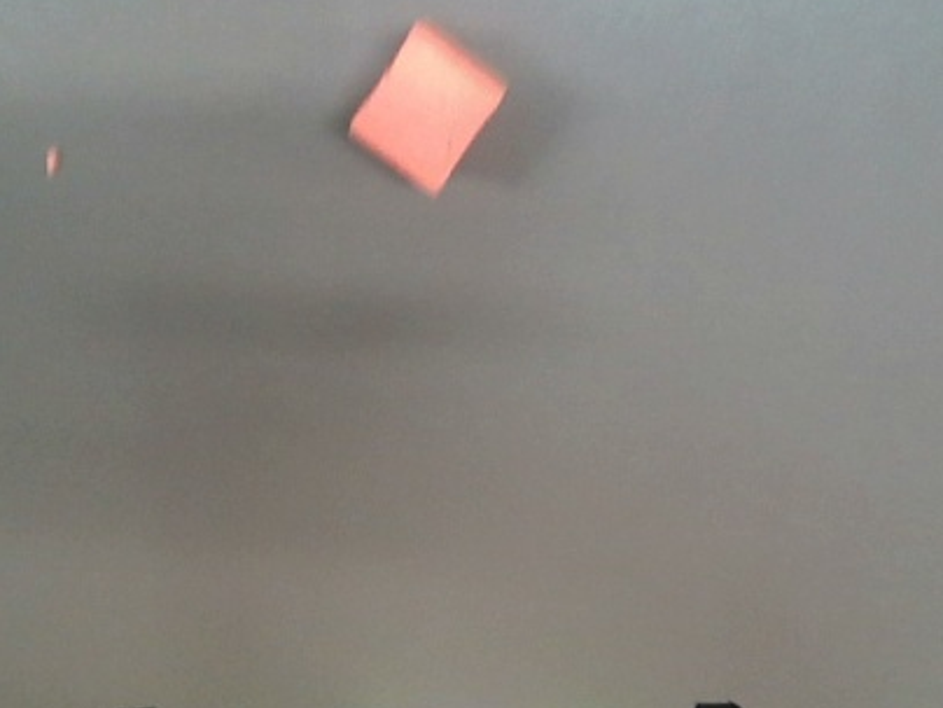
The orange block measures 5.6 centimeters across.
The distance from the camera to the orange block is 47.4 centimeters.
